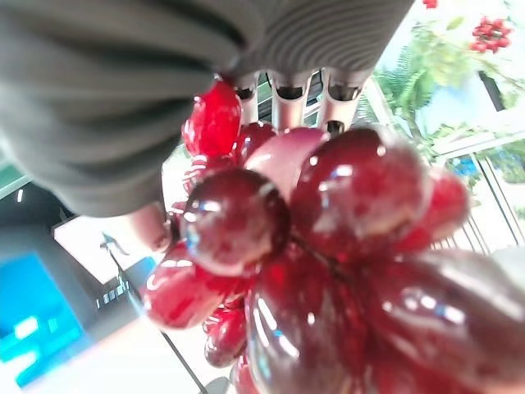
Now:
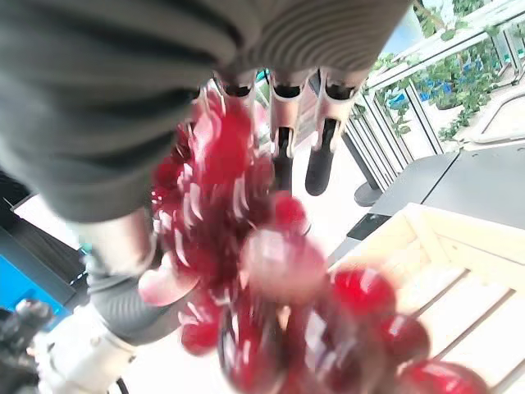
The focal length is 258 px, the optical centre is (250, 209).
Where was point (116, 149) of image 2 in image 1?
on the gripper
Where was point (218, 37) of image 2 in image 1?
on the gripper
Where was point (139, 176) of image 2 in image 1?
on the gripper
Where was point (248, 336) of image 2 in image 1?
moved
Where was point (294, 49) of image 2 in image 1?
on the gripper
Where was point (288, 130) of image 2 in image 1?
moved
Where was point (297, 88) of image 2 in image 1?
on the gripper
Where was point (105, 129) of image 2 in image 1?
on the gripper
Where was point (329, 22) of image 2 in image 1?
on the gripper
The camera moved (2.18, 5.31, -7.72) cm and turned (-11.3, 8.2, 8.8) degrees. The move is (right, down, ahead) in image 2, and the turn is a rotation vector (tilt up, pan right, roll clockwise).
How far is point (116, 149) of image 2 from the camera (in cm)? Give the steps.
In image 1: it moves with the camera, so can't triangulate
Depth ≈ 6.2 cm
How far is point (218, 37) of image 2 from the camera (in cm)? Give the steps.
In image 1: it moves with the camera, so can't triangulate
Depth ≈ 5.4 cm
